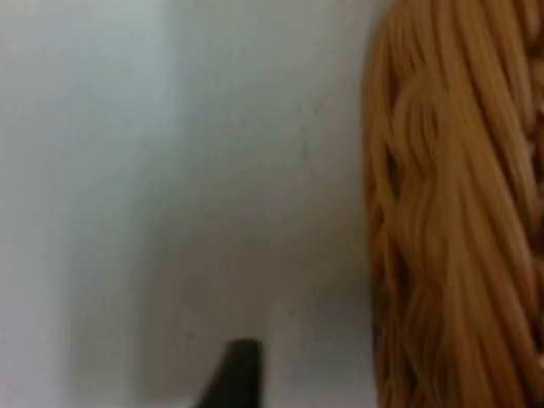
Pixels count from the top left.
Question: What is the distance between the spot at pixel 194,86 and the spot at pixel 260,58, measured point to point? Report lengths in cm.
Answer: 1.5 cm

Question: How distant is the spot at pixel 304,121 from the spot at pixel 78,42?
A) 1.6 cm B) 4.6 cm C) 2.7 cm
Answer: B)

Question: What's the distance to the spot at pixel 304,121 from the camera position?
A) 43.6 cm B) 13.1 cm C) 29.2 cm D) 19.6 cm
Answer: B)

